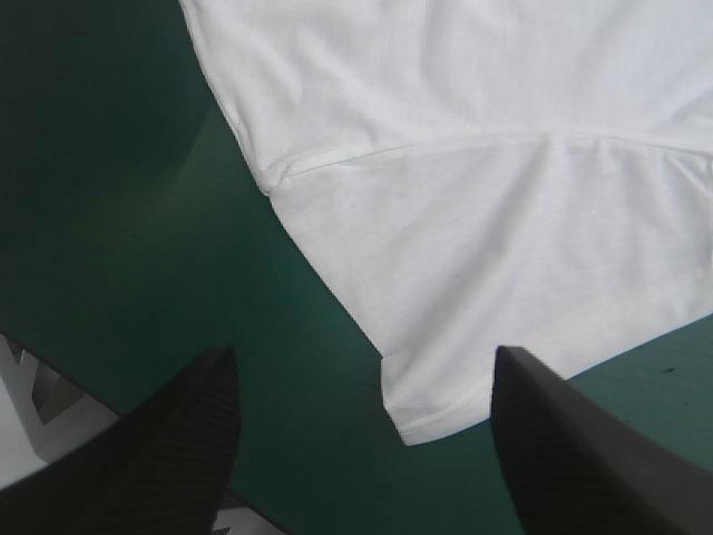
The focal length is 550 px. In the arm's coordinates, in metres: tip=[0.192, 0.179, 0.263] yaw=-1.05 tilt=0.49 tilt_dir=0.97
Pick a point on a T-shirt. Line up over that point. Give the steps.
T-shirt: at (486, 169)
Where the gripper would land: (429, 330)
Error right in the image ≈ 0.029 m
Error up in the image ≈ 0.086 m
Image right, in the arm's axes = (cos(yaw), sin(yaw)) = (cos(-1.05), sin(-1.05)) = (0.498, -0.867)
Image up, in the arm's axes = (-sin(yaw), cos(yaw)) = (0.867, 0.498)
Move = error right × image right + error up × image up = 0.029 × (0.498, -0.867) + 0.086 × (0.867, 0.498) = (0.089, 0.018) m
Target = tip + move = (0.192, 0.179) + (0.089, 0.018) = (0.281, 0.197) m
Length of the move = √(0.089² + 0.018²) = 0.091 m
Lined up already (within 0.02 m)? 0.091 ≥ 0.02, so no
